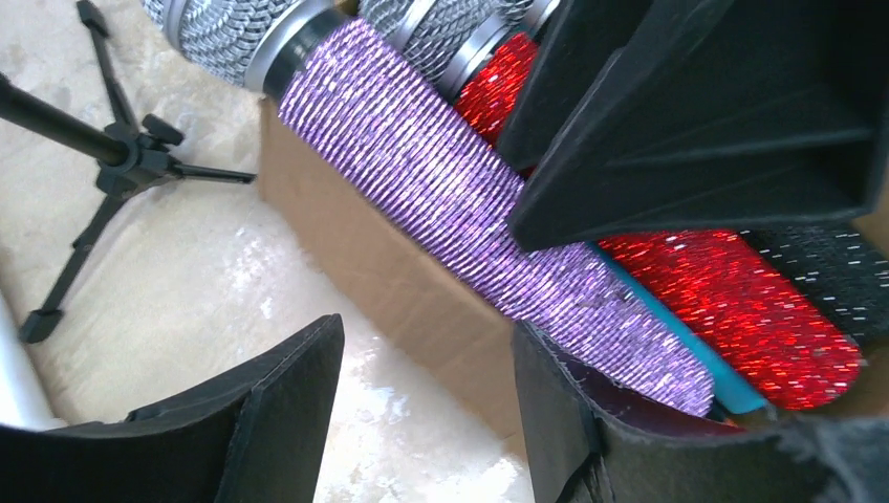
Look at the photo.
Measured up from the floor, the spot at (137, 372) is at 0.0 cm.
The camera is 28.9 cm above the floor.
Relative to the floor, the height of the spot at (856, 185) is 20.2 cm.
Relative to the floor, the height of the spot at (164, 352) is 0.0 cm.
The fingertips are 13.9 cm off the floor.
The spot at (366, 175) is 15.2 cm above the floor.
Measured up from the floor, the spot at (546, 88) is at 16.5 cm.
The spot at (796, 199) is 19.5 cm above the floor.
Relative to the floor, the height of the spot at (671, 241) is 12.9 cm.
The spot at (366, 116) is 16.0 cm above the floor.
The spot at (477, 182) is 15.2 cm above the floor.
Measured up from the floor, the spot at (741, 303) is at 12.5 cm.
